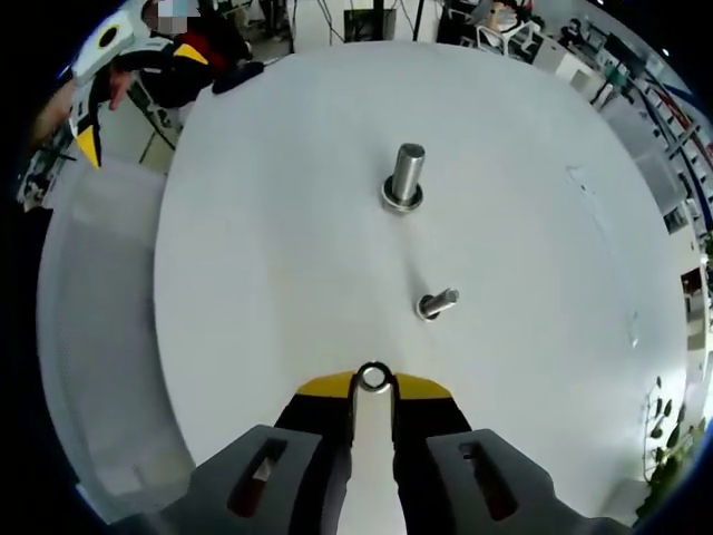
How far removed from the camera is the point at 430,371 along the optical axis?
0.170 metres

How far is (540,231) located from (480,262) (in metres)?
0.097

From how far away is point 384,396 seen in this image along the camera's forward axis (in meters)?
0.165

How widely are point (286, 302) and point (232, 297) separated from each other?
54 millimetres

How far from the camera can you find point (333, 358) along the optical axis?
0.568ft

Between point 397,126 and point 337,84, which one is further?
point 337,84

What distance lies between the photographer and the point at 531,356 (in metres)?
0.170

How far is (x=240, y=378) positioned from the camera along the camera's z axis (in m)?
0.166

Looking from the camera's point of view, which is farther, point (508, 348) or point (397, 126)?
point (397, 126)

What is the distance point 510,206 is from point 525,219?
2.1 cm

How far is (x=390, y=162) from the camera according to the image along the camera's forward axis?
0.737ft

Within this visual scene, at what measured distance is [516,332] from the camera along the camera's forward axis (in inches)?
6.97

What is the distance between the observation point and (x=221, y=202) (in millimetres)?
213

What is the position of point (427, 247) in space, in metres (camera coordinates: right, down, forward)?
(0.053, -0.021, 0.198)

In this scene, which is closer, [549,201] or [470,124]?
[549,201]

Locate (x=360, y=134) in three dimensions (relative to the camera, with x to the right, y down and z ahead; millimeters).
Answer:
(-6, -158, 237)

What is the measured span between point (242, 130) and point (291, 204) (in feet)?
0.539
